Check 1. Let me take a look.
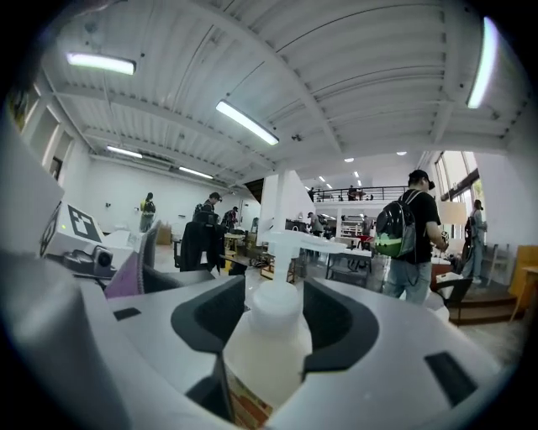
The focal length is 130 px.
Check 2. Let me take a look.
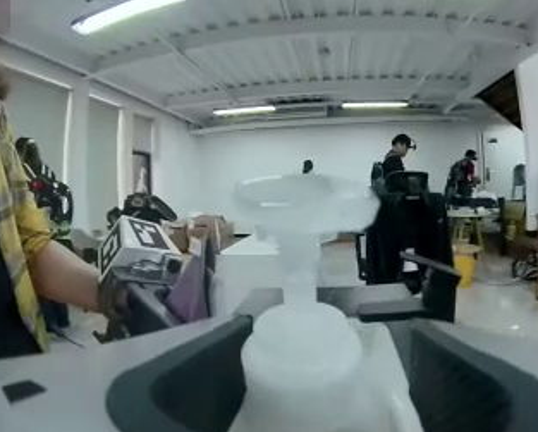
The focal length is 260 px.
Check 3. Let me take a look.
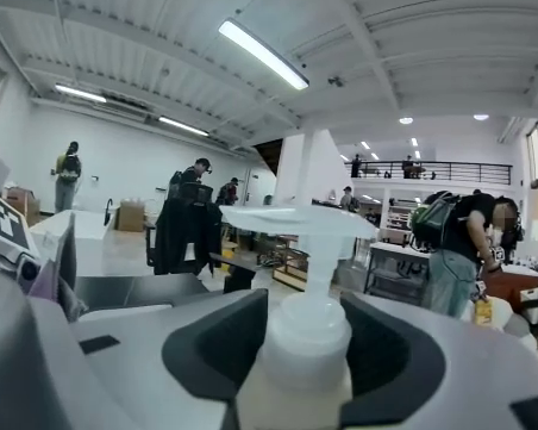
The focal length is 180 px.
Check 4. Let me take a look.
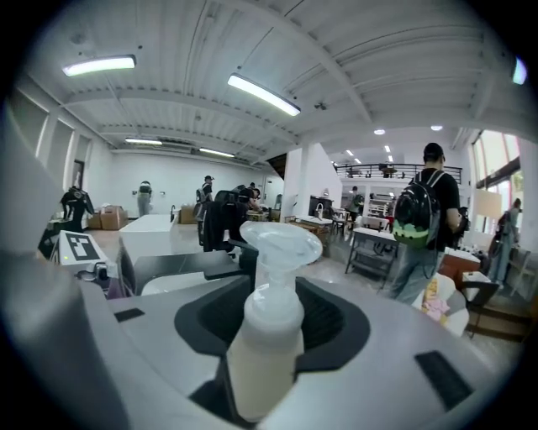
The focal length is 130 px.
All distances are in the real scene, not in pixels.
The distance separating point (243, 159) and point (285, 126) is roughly 9.7 ft.
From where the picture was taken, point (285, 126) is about 9.3 ft away.
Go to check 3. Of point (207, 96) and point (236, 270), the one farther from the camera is point (207, 96).
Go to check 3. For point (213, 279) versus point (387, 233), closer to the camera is point (213, 279).
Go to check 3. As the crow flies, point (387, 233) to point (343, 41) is 10.5 ft.
